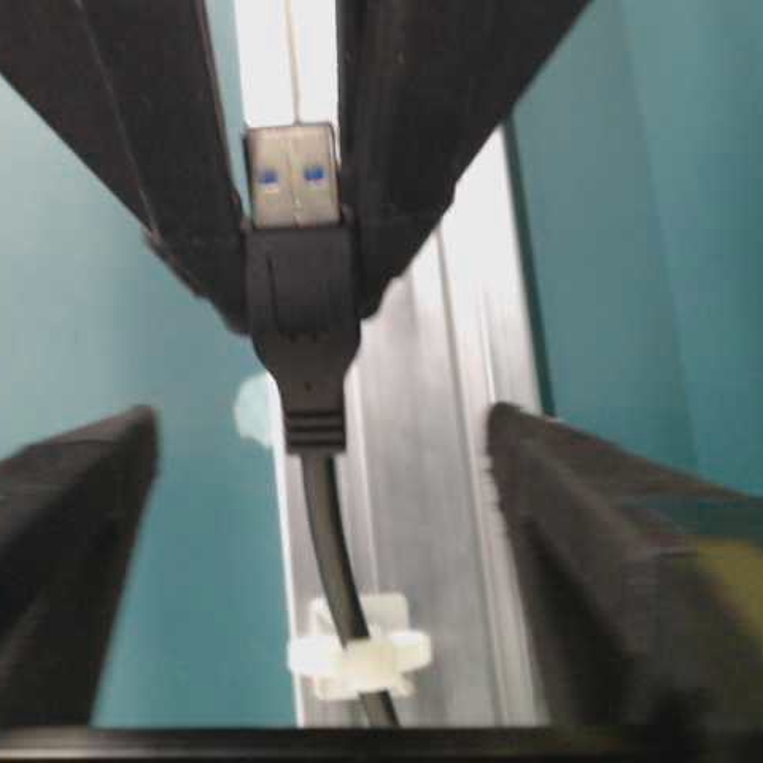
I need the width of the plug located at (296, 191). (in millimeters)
Something like 13 mm.
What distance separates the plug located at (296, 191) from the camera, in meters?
It's roughly 0.147 m from the lens.
